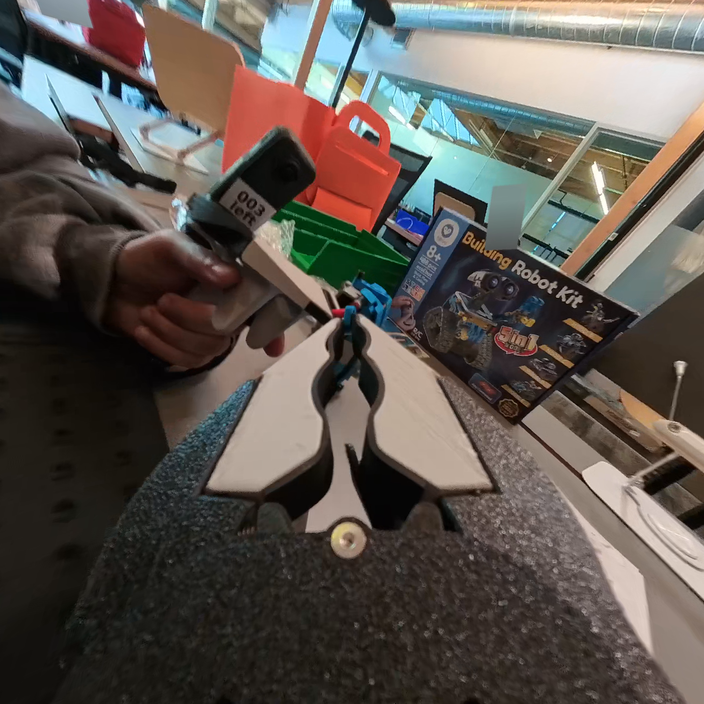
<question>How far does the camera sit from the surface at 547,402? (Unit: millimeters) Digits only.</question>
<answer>2926</answer>
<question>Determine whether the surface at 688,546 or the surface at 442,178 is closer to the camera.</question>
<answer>surface at 688,546</answer>
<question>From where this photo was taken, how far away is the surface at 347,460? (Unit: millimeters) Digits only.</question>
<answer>262</answer>
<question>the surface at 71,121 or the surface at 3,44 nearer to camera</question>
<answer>surface at 71,121</answer>
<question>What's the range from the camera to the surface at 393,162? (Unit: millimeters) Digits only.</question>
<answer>707</answer>
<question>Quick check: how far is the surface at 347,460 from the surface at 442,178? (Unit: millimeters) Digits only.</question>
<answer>4986</answer>
